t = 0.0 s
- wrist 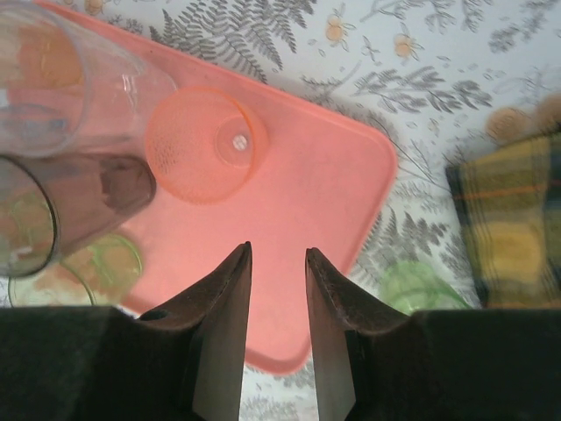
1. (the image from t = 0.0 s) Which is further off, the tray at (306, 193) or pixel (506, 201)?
the tray at (306, 193)
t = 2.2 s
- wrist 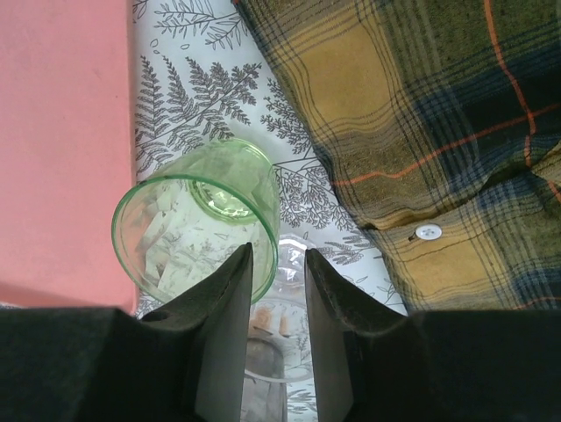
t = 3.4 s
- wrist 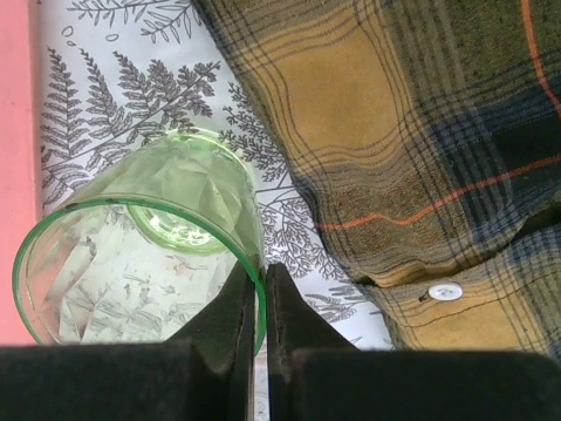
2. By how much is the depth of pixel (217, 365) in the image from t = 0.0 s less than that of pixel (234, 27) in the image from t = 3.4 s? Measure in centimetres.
7.3 centimeters
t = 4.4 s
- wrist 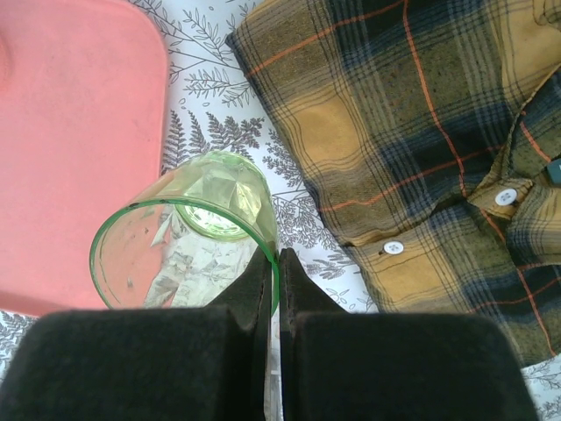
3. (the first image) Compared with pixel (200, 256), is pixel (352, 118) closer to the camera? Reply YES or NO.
YES
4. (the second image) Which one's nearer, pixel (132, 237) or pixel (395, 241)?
pixel (132, 237)
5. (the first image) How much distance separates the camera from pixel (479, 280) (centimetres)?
about 29.7 centimeters
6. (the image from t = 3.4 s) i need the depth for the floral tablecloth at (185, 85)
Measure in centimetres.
about 18.0 centimeters
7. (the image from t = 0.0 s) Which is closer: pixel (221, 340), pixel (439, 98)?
pixel (221, 340)
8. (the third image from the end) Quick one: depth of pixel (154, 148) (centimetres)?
about 21.1 centimeters
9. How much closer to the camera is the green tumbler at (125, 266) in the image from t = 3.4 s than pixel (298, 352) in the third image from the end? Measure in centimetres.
10.3 centimeters
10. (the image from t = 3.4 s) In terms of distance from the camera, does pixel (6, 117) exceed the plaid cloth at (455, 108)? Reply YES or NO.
YES
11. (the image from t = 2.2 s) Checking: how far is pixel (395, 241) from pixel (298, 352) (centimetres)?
about 14.9 centimeters
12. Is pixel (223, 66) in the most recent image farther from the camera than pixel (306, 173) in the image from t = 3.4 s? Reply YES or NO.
YES
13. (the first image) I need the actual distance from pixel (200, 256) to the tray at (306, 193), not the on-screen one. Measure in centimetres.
about 12.9 centimeters
